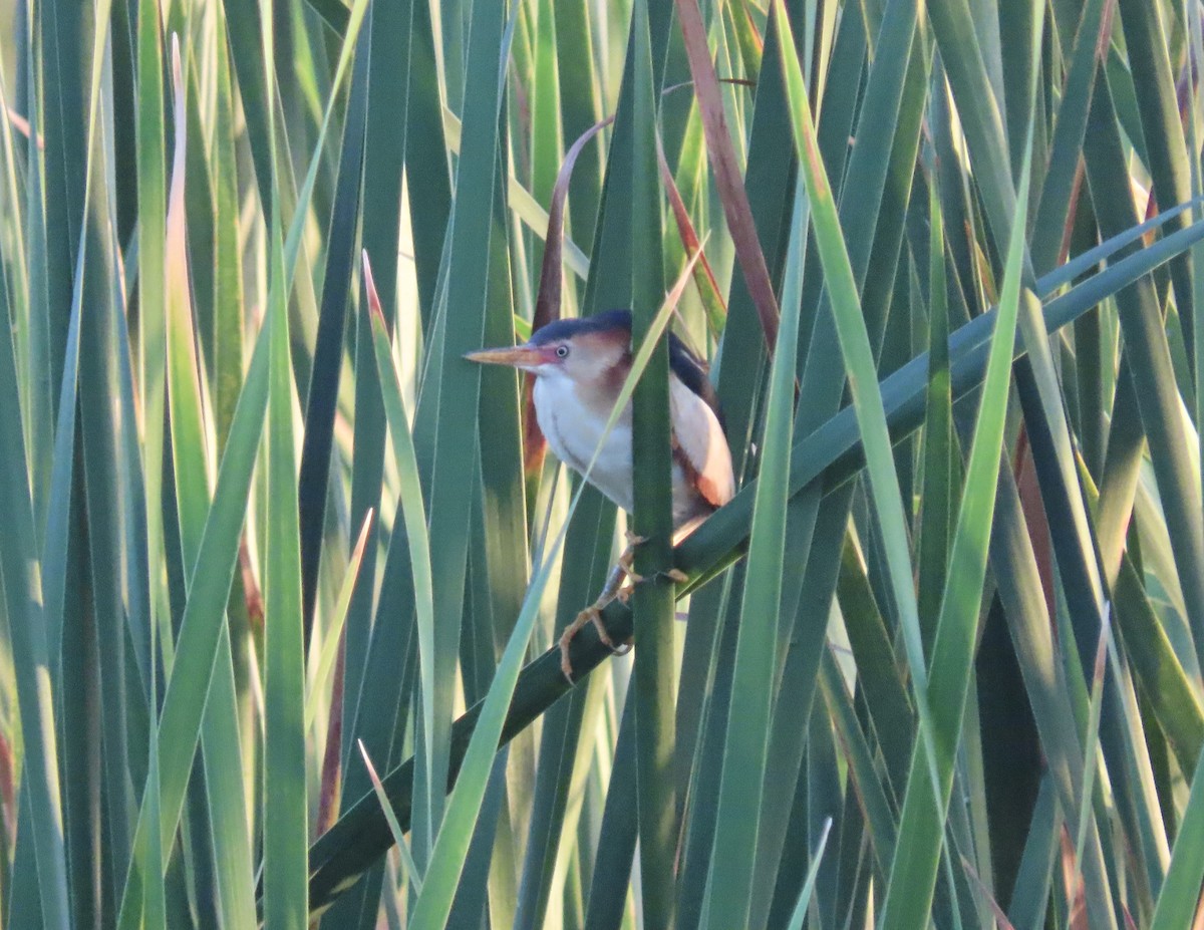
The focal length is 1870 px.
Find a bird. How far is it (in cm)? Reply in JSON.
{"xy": [584, 414], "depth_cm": 112.4}
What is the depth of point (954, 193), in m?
0.908
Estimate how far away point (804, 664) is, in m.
0.817
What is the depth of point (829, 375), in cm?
84.1
